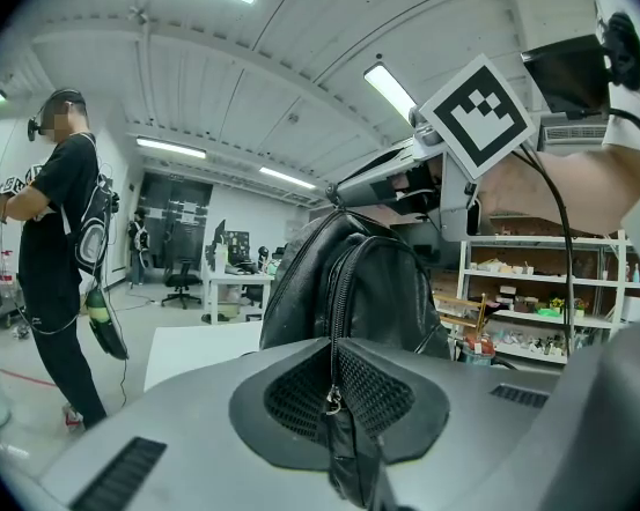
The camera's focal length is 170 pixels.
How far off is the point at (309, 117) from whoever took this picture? 1.97 m
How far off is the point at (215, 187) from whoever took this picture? 3.72 m
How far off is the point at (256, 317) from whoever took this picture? 2.39 m
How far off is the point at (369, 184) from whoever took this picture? 0.16 m
